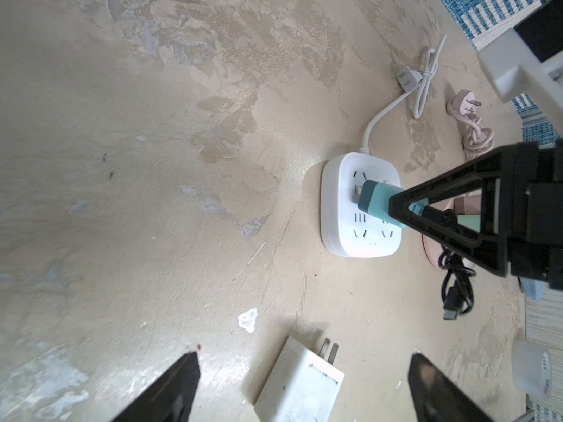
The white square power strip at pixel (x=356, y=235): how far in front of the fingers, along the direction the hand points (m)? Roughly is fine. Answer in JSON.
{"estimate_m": 0.13}
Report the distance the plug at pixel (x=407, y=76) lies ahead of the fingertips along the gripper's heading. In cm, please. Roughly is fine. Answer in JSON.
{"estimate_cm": 31}
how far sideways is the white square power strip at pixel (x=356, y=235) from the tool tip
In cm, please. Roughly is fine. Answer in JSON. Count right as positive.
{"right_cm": 5}
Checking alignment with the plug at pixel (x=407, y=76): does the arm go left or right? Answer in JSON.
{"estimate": "right"}
